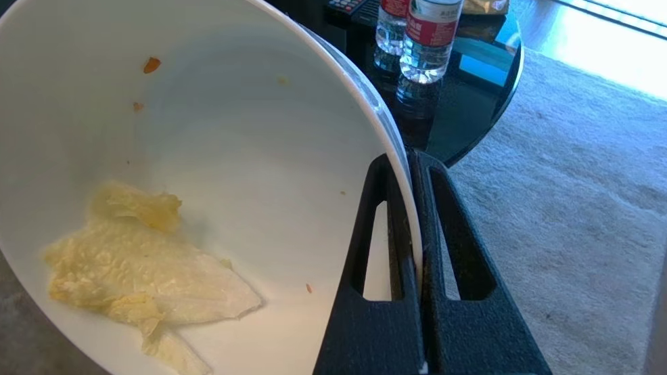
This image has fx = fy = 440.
Q1. Which of these two is further from the camera: pixel <490, 37>, pixel <525, 151>?
A1. pixel <525, 151>

Q2. What's the range from the camera to pixel <544, 157>? No need to be exact.
A2. 113 cm

Q3. How far is pixel <455, 128> from where the picture was taken? No need to be exact.
A3. 55 cm

Q4. How much deeper does pixel <477, 164> sit in the image than pixel <649, 286>? No need to be exact.
A4. 23 cm

Q5. Report the depth value at pixel <532, 195>. No need to be exact.
A5. 104 cm

Q6. How far are pixel <532, 195> and pixel <477, 164> from each other? No need to be exact.
A6. 16 cm

Q7. How far does pixel <455, 128> sit from pixel <525, 151>? No need to be exact.
A7. 70 cm

Q8. Tell me how far it is between pixel <490, 37> and pixel <544, 157>. No need to be exact.
A8. 57 cm

